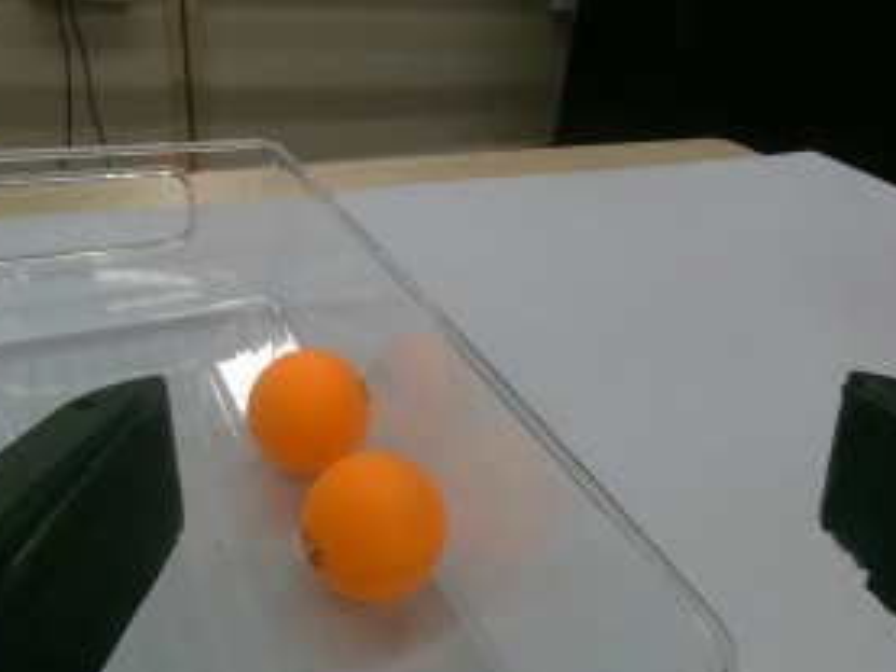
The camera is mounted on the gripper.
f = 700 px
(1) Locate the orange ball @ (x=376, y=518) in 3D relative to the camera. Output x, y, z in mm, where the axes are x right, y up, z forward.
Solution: (-14, -41, 182)
